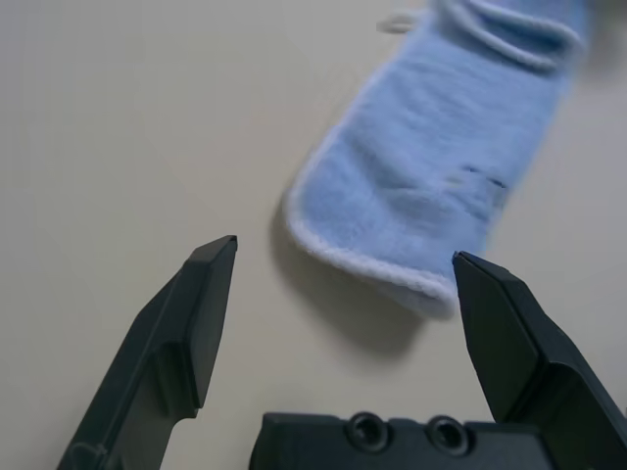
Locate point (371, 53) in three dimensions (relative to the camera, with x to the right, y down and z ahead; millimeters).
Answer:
(43, -139, 292)

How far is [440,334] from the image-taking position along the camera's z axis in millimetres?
199

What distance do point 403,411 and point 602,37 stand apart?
1.196 ft

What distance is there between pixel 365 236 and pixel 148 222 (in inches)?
4.62

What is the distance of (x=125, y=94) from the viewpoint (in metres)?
0.253

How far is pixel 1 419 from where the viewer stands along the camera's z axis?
159mm

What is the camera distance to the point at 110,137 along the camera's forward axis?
235 mm

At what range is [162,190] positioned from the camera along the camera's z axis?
8.68 inches

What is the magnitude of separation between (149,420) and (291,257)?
0.461ft

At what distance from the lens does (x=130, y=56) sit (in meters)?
0.271

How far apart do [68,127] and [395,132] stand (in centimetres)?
20.2

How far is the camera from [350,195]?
218 millimetres

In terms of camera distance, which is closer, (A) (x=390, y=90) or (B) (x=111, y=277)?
(B) (x=111, y=277)

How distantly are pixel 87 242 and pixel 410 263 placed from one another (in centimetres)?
16.5

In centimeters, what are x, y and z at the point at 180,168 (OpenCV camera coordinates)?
(-7.9, -4.0, 22.9)

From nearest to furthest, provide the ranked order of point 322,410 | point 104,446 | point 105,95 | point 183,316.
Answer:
point 104,446 → point 183,316 → point 322,410 → point 105,95

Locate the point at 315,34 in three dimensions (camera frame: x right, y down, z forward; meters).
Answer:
(0.001, -0.157, 0.298)

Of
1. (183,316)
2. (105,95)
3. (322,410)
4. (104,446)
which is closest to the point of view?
(104,446)

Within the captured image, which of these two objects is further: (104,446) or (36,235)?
(36,235)

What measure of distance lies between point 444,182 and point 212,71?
0.578 feet

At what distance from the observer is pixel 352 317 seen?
7.88 inches

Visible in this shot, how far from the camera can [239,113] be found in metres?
0.253

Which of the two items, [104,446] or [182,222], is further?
[182,222]
